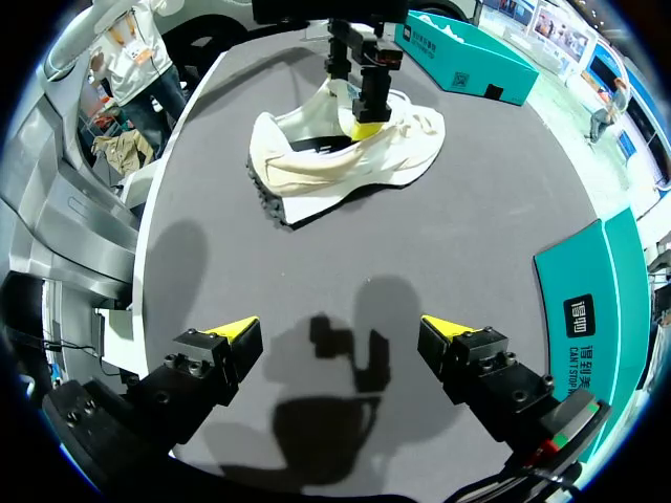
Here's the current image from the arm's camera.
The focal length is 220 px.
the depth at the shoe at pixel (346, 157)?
Maybe 8.7 inches.
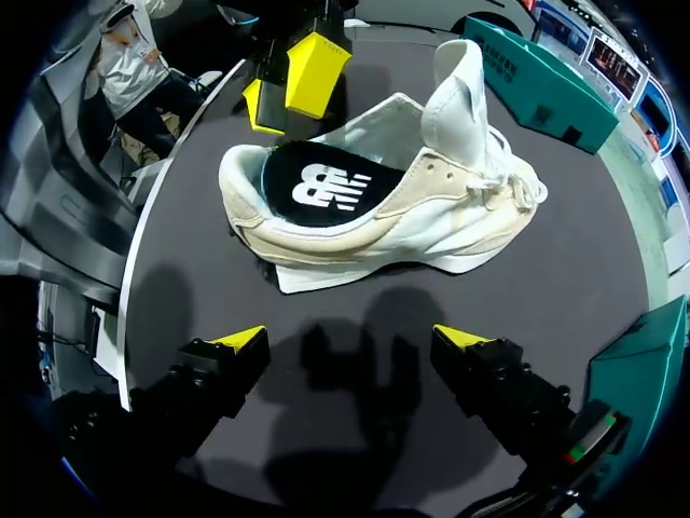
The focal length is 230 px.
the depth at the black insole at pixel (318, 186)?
Maybe 5.6 inches.
